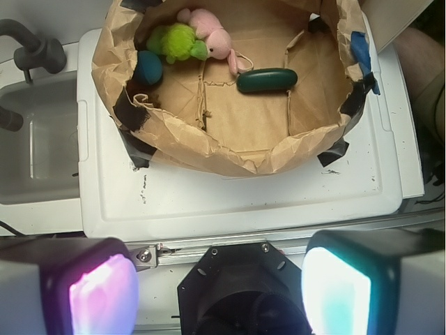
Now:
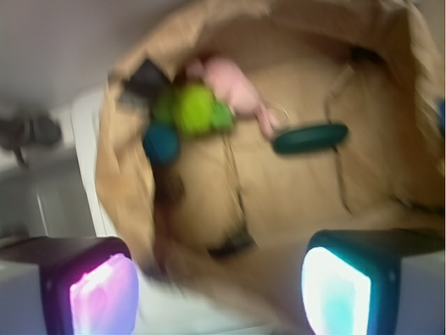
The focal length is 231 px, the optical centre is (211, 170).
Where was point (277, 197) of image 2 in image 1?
[235, 126]
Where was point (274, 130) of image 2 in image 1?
[241, 73]
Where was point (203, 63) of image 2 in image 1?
[191, 12]
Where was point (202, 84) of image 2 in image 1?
[188, 25]
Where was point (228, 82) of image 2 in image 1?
[208, 26]
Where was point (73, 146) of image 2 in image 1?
[76, 70]
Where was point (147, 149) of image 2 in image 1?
[136, 65]
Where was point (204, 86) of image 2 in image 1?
[189, 26]
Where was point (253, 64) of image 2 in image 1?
[231, 23]
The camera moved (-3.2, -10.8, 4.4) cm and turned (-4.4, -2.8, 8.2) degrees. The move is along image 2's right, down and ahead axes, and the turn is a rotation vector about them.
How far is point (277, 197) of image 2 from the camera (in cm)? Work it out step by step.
Same point in image 1: (235, 126)
Lens distortion: small
Corrected for the turn = (235, 126) rotated by (4.4, 2.8, -8.2) degrees = (239, 103)
Shift in y = 103 - 197 = -94 px
Pixels from centre = 103 - 170 = -67 px
Depth = (focal length · move down - pixels from centre · move ahead) / shift = (231 · (-10.8) - (-67) · 4.4) / (-94) = (-2494.8 - (-294.8)) / (-94) = -2200 / (-94) = 23.4 cm
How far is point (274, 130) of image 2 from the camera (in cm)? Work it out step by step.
Same point in image 1: (241, 73)
Lens distortion: small
Corrected for the turn = (241, 73) rotated by (4.4, 2.8, -8.2) degrees = (238, 46)
Shift in y = 46 - 130 = -84 px
Pixels from centre = 46 - 170 = -124 px
Depth = (focal length · move down - pixels from centre · move ahead) / shift = (231 · (-10.8) - (-124) · 4.4) / (-84) = (-2494.8 - (-545.6)) / (-84) = -1949.2 / (-84) = 23.2 cm
